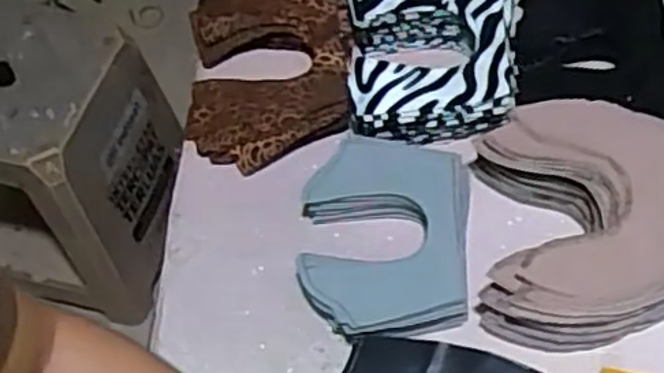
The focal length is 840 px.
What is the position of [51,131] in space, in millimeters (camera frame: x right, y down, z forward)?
(-364, -70, 1130)

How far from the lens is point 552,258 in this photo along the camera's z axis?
563 millimetres

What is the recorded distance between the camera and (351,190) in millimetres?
631

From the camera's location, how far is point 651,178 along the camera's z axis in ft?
1.958

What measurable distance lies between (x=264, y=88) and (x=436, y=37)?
0.509ft

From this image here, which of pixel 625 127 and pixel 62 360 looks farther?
pixel 625 127

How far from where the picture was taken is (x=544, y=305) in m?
0.556

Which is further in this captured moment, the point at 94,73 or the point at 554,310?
the point at 94,73

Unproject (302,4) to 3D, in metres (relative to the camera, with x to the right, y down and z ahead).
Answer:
(-0.024, -0.155, 0.735)

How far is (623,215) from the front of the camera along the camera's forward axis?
0.581 metres

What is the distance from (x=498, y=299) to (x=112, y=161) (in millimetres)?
808

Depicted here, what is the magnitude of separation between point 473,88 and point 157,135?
0.787 m

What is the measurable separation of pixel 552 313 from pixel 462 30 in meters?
0.275

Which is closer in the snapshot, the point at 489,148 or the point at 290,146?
the point at 489,148

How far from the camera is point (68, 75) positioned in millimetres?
1174

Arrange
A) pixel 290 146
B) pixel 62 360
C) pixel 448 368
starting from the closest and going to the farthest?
pixel 62 360, pixel 448 368, pixel 290 146

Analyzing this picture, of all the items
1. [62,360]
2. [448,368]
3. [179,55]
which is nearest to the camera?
[62,360]

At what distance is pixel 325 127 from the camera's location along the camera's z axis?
686mm

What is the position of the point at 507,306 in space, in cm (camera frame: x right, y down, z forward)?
(12.0, 8.2, 56.2)

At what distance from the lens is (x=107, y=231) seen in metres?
1.242

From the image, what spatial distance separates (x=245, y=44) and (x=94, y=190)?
546mm

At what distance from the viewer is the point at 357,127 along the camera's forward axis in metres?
0.662

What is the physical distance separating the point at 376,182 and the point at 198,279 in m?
0.151
